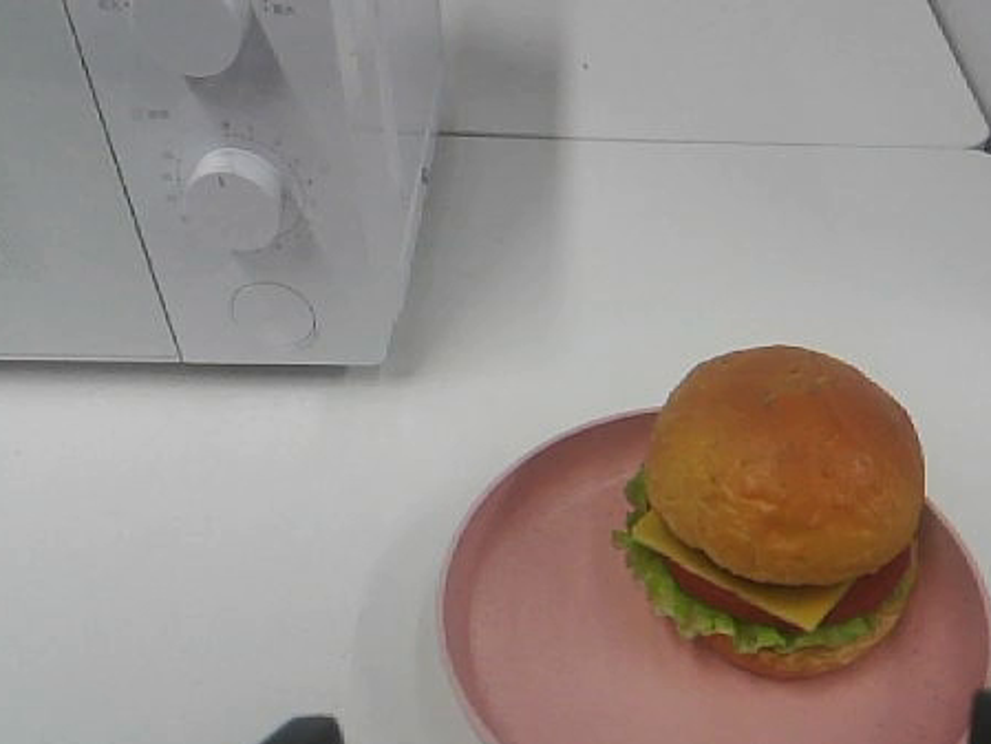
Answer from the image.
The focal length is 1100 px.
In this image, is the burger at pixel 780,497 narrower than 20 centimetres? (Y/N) Y
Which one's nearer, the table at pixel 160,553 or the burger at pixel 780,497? burger
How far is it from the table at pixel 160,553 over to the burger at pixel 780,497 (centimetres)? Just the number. 25.1
